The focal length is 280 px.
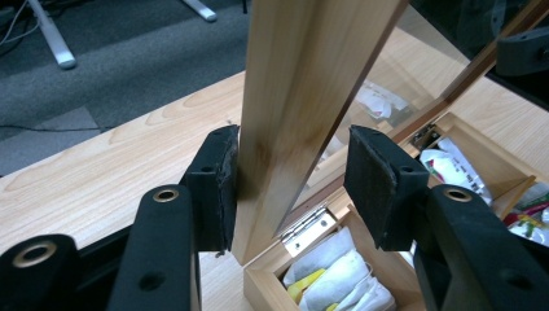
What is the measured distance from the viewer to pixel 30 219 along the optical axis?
237 mm

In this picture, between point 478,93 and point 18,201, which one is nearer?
point 18,201

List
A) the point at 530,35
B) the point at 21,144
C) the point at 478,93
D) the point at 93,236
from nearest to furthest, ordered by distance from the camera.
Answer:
the point at 530,35 < the point at 93,236 < the point at 478,93 < the point at 21,144

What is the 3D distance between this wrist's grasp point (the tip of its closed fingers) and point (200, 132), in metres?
0.221

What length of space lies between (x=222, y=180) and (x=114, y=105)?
1323 mm

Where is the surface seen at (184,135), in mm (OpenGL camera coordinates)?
(-98, 22, -306)

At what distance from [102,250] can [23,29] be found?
6.391ft

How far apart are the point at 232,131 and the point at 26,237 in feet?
0.775

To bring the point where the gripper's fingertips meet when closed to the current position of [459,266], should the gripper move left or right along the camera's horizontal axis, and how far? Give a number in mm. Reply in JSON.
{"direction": "right", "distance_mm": 32}

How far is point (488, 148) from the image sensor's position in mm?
234

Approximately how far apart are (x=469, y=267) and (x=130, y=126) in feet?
1.063

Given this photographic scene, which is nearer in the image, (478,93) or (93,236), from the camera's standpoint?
(93,236)

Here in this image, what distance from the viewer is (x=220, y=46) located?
1.512 meters

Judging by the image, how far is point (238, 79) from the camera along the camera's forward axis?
1.209 feet

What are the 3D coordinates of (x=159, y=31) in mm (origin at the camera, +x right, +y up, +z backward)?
(-631, 683, -1540)

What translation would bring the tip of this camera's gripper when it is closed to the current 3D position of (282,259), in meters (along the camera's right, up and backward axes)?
(0.000, -0.066, -0.057)

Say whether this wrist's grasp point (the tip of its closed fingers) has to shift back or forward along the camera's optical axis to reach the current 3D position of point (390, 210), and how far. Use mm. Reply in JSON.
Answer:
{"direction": "back", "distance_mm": 28}

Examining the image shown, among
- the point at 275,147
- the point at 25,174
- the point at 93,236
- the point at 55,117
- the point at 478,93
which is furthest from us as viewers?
the point at 55,117

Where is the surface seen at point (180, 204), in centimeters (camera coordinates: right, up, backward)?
(-2.3, -1.2, -7.0)

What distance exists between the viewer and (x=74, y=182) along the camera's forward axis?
0.261m

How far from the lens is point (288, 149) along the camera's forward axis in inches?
3.21

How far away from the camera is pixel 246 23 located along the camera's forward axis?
1.658 m

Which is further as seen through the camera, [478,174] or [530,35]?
[478,174]

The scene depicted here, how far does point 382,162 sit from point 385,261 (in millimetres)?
124

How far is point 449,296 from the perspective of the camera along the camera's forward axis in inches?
2.37

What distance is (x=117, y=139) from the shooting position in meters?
0.294

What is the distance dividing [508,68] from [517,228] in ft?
0.411
